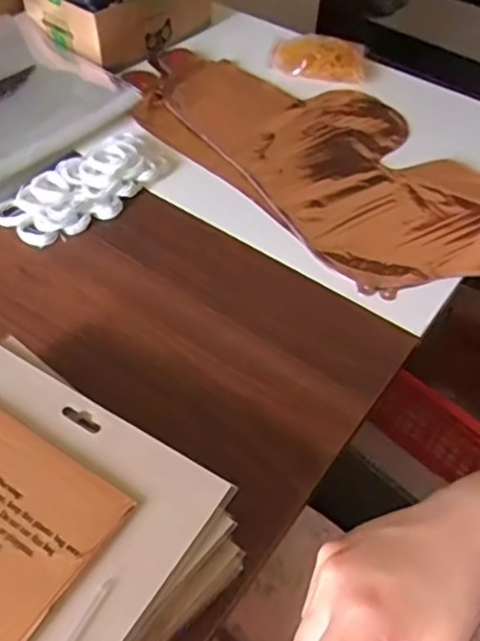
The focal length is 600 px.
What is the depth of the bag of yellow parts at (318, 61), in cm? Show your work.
Edges: (272, 50), (365, 64)
Actual size: about 10.7 cm
Size in pixels = sqrt((365 - 272)^2 + (64 - 50)^2) = 94 px
Distance = focal length * actual size / size in pixels = 600 * 10.7 / 94 = 68.3 cm
